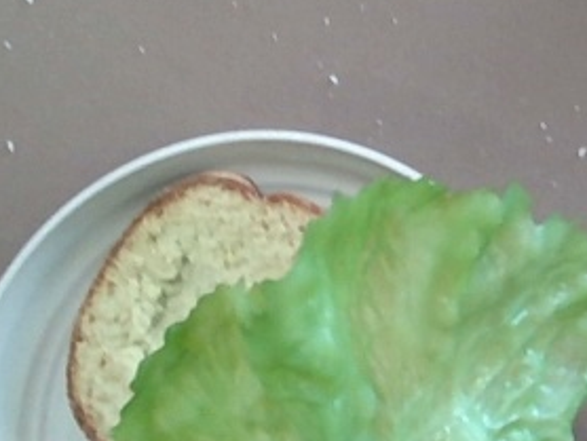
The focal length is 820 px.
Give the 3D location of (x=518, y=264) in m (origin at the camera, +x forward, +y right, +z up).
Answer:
(0.171, 0.048, -0.010)

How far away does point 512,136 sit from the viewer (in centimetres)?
30.0

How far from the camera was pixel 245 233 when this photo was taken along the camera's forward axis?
0.276 meters

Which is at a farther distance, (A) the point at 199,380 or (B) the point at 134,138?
(B) the point at 134,138

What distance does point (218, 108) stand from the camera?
0.320 meters

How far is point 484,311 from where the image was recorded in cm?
16.8

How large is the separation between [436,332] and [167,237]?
0.462ft

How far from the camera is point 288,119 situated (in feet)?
1.034

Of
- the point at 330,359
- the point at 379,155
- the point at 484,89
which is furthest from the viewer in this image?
the point at 484,89

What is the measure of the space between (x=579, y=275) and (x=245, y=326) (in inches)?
2.89

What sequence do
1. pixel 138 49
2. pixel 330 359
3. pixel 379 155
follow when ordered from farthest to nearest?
pixel 138 49 → pixel 379 155 → pixel 330 359

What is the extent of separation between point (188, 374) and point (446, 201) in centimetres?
6.5

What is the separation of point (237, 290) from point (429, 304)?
4.1 centimetres

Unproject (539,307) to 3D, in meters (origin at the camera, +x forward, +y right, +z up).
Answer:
(0.173, 0.053, -0.019)

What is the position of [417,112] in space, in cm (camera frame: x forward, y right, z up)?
(30.7, 4.7, 4.1)

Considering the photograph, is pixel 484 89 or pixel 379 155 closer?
pixel 379 155

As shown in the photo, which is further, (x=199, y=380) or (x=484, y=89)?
(x=484, y=89)

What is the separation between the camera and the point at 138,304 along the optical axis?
0.931ft

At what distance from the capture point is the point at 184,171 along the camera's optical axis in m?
0.293

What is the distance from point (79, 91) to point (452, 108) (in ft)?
0.479

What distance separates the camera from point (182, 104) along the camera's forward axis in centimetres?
32.3

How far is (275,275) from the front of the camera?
0.269m

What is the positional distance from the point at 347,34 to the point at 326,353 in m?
0.186
